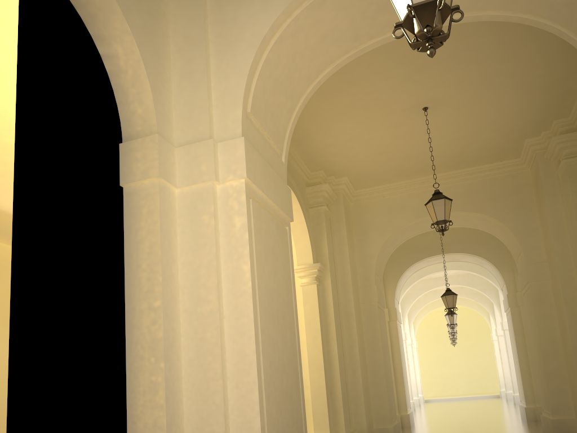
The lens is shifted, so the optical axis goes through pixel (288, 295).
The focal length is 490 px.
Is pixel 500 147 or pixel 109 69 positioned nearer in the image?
pixel 109 69

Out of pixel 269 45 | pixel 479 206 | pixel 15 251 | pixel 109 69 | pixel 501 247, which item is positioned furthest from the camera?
pixel 501 247

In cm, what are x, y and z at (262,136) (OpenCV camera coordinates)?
(-29, -178, 551)

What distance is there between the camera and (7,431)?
3293mm

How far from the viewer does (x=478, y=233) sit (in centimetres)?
1652

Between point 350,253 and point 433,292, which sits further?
point 433,292

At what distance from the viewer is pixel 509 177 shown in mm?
12162

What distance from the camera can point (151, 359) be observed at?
4351 millimetres

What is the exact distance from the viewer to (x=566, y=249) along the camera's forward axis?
10.6 metres

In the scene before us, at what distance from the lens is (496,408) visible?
21.7m

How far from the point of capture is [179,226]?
15.8 feet

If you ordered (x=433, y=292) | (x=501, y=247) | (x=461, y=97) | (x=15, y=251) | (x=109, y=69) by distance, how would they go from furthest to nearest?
(x=433, y=292), (x=501, y=247), (x=461, y=97), (x=109, y=69), (x=15, y=251)

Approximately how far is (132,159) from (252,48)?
167 cm

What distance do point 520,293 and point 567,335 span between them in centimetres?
537

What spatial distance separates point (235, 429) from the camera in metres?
4.42

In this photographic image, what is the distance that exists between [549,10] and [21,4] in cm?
506

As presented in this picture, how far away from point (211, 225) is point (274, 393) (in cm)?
173

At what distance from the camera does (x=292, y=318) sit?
5650 mm

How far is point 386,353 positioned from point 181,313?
9.44m

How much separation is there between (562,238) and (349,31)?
7426 mm

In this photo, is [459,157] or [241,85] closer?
[241,85]

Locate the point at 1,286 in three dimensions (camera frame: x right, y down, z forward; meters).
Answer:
(-8.84, -0.26, 15.23)

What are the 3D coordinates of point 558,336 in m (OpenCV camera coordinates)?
(6.18, 0.95, 11.29)
